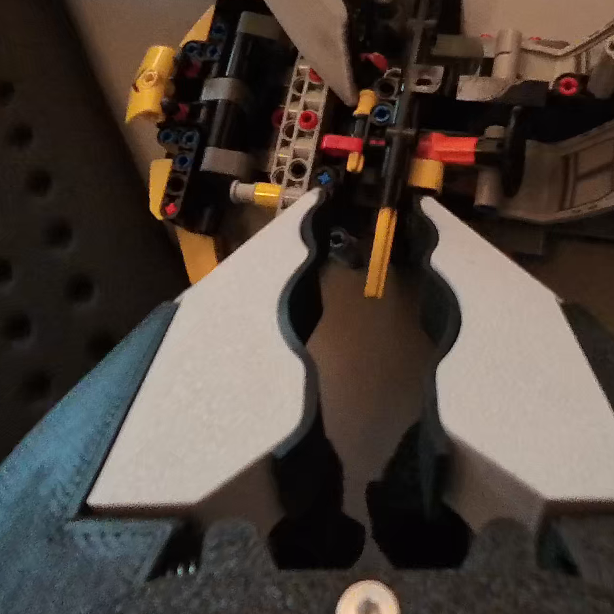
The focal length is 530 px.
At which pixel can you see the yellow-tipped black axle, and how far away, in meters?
(392, 182), 0.133 meters

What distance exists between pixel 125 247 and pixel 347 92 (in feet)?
0.29

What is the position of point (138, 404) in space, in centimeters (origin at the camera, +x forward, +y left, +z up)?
(8.2, 2.3, -1.3)

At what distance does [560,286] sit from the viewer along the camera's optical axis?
0.498ft

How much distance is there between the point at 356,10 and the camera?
161 mm

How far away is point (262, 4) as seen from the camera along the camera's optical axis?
17.4cm

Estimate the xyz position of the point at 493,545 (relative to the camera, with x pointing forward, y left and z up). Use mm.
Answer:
(59, -21, -26)

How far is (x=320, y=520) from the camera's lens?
0.16 metres

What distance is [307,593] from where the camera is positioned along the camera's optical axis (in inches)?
2.16

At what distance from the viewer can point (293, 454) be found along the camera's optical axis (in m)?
0.07

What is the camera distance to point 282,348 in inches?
3.43

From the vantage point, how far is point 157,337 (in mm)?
92
